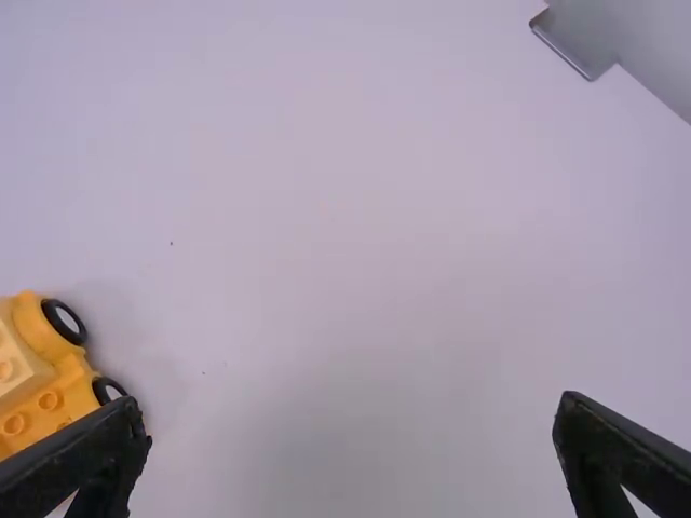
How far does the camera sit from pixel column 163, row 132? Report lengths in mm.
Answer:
255
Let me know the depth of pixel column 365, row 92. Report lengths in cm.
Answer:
27.6
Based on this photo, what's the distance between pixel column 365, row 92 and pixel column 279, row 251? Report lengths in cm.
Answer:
12.2
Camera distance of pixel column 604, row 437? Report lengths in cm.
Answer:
7.6
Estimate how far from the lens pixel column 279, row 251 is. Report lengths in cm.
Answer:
23.9
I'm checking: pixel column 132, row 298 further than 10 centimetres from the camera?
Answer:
Yes.
